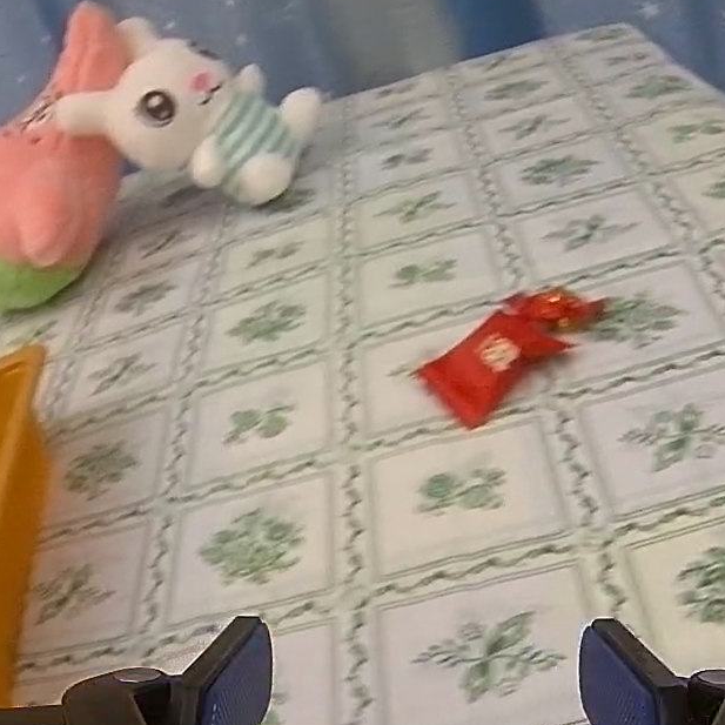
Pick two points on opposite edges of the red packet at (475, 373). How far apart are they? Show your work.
Physical size ≈ 6.1 cm
Opposite edges: (442, 402), (536, 322)
Apparent size = sqrt((536 - 442)^2 + (402 - 322)^2) = 123 px
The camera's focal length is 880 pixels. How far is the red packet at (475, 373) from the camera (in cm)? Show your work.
Distance from the camera = focal length * physical size / apparent size = 880 * 6.1 / 123 = 43.6 cm
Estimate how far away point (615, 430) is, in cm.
38.5
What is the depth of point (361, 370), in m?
0.47
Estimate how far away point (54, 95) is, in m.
0.62
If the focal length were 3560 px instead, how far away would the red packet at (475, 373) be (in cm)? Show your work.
Distance from the camera = focal length * physical size / apparent size = 3560 * 6.1 / 123 = 176.6 cm
